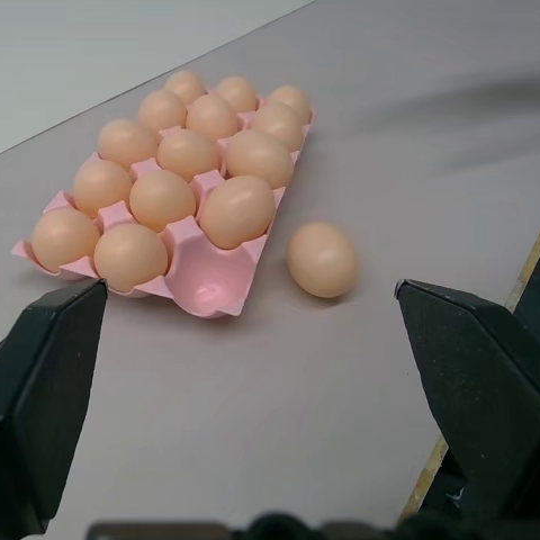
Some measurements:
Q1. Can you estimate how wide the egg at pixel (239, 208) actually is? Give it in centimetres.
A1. ~4cm

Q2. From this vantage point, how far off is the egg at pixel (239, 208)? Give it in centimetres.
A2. ~25cm

